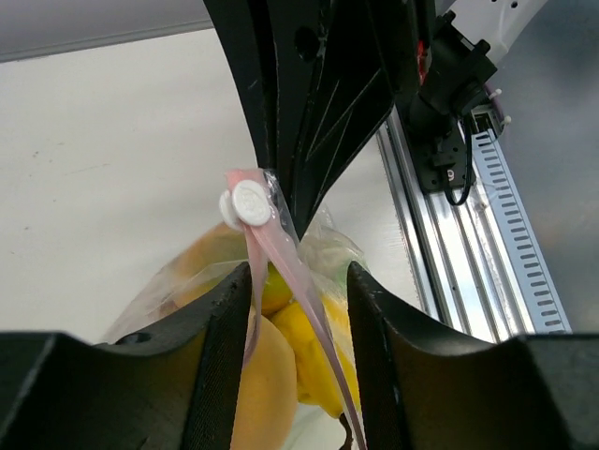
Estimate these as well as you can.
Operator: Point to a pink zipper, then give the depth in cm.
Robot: (281,251), 13.4 cm
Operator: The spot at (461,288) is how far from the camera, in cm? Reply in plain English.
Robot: Somewhere near 42.7 cm.
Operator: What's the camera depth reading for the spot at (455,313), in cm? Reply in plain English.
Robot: About 41.8 cm from the camera.
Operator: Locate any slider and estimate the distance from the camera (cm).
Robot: (251,203), 13.0 cm
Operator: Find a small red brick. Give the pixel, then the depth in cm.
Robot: I don't see any small red brick in this image.
